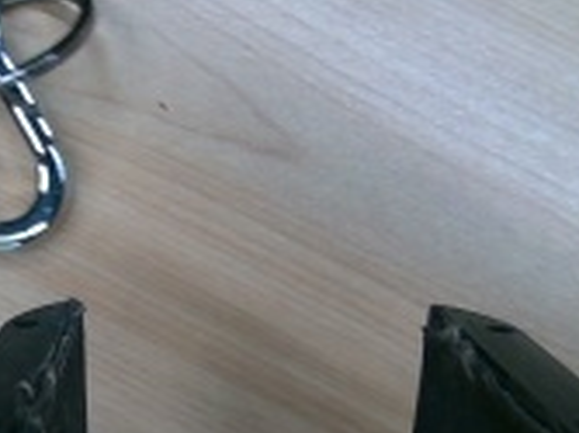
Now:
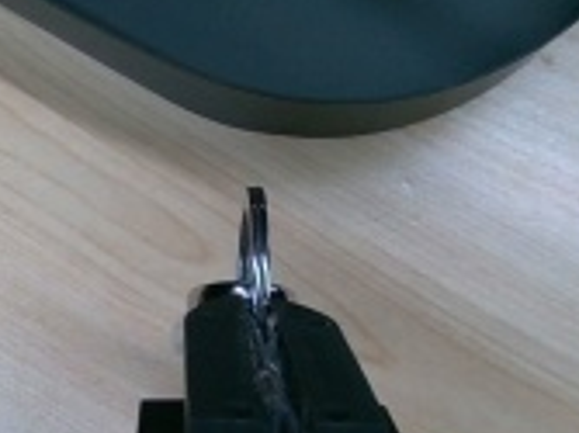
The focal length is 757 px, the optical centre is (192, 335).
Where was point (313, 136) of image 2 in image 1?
out of view
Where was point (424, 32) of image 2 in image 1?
out of view
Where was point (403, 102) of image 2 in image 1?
out of view
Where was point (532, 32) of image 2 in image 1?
out of view
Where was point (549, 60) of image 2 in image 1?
out of view
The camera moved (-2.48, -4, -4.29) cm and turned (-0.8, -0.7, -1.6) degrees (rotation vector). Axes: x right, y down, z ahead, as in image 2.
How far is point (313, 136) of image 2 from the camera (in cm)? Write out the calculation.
In image 1: out of view, so can't triangulate
Depth by eye: about 17.6 cm
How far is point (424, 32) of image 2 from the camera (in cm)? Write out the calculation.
In image 1: out of view, so can't triangulate
Depth by eye: about 17.6 cm
